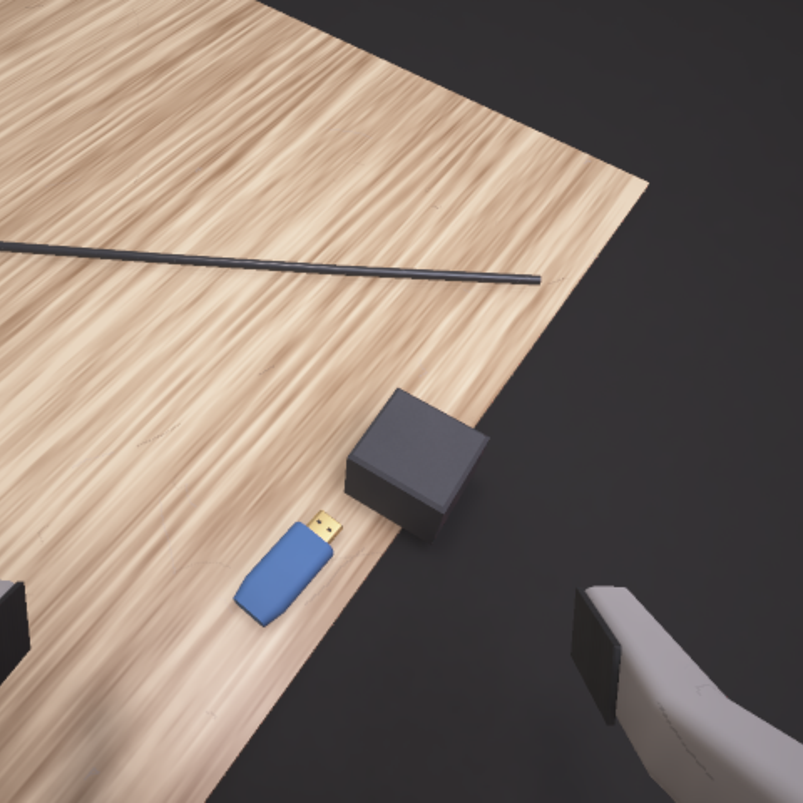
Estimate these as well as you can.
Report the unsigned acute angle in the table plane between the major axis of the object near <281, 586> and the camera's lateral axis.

53°

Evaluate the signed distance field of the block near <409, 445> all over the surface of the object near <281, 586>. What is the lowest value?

9 millimeters

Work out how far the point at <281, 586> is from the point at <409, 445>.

48 millimeters

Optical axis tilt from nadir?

32°

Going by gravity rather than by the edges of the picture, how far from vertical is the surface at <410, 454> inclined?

90°

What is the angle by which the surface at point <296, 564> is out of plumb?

89°

